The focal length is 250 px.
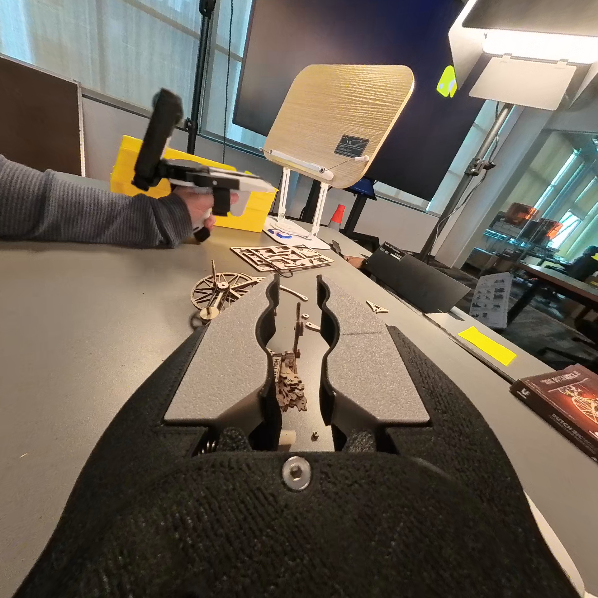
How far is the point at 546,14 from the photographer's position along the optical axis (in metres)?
0.337

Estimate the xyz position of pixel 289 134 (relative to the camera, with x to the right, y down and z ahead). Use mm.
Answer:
(-24, -410, 624)

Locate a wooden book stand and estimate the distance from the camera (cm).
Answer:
[340,123], 53.4 cm

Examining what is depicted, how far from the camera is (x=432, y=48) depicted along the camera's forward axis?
1458 mm

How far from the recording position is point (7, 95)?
1.734 m

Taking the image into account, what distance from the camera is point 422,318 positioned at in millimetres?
445

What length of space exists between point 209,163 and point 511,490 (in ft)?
2.385

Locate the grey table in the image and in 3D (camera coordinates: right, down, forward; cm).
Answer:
(80, 323), at (-18.2, 2.0, 20.9)

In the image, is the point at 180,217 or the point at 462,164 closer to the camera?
the point at 180,217

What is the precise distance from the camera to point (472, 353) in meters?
0.391

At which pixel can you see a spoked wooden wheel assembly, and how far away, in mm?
[220, 291], 254 mm

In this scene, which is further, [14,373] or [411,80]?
[411,80]

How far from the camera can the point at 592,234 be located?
456.2 centimetres

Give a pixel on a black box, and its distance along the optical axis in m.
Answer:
(417, 281), 0.581 m

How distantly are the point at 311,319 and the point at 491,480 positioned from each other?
0.903 ft

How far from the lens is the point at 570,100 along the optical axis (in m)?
0.497

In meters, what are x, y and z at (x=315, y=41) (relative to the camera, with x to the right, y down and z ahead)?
(0.079, -1.261, 1.230)

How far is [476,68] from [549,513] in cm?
88.4

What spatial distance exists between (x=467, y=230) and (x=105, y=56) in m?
5.402

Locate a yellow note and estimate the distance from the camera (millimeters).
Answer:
(486, 344), 436 millimeters

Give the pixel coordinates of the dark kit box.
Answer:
[562,407]

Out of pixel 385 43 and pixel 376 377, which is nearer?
pixel 376 377

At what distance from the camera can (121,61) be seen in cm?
197.8
